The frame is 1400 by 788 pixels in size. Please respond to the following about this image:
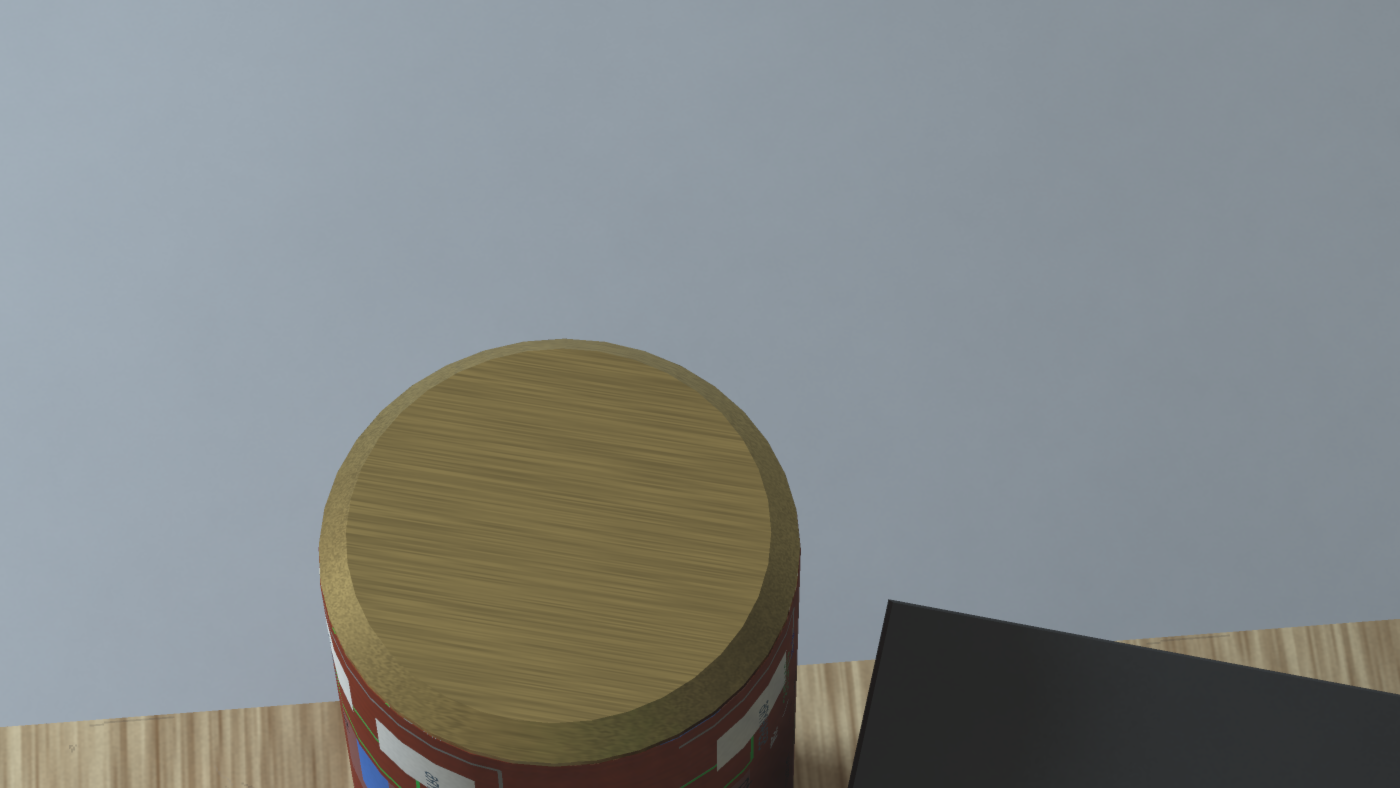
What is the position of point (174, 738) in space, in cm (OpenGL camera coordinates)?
(-8.6, -5.6, -73.0)

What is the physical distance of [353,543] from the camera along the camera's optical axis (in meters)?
0.61

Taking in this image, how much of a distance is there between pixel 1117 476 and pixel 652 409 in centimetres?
15.5

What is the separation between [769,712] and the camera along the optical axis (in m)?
0.62

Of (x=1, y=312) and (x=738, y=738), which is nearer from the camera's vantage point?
(x=738, y=738)

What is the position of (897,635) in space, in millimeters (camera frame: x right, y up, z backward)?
(28, -34, -635)

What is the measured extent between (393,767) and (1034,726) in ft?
0.29

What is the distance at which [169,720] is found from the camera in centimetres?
73.2

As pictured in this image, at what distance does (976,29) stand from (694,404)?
198mm

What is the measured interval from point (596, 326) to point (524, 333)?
0.041 ft

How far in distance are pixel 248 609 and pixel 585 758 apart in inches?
6.19

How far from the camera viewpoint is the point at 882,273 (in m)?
0.77

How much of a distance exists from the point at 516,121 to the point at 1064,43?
99 millimetres

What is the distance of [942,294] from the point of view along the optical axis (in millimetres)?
772

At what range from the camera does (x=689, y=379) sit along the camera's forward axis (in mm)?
624

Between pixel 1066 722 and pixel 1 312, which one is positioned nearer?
pixel 1066 722

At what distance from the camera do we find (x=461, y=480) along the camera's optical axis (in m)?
0.61

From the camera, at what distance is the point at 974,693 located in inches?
24.80

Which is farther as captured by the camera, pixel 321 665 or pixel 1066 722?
pixel 321 665

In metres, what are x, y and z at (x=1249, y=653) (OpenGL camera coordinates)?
(0.090, -0.043, -0.737)

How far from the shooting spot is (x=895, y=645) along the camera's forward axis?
0.63m
